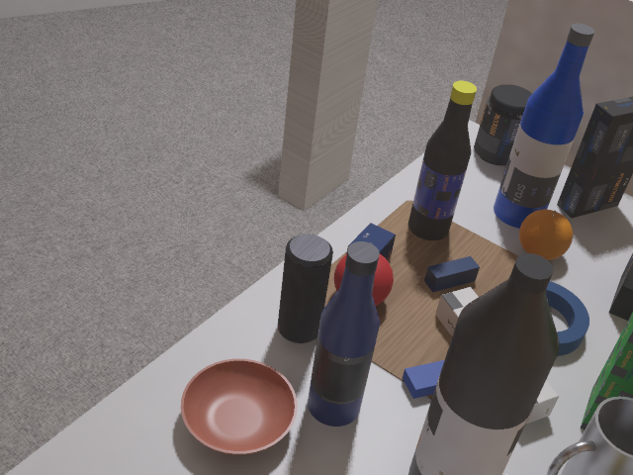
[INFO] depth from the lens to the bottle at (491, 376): 65 cm
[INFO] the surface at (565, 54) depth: 101 cm
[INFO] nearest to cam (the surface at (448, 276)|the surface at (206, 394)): The surface at (206, 394)
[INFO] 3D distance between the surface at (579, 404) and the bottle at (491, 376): 33 cm
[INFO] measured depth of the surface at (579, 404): 92 cm
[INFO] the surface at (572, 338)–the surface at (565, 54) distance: 36 cm
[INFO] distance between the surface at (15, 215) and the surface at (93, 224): 24 cm
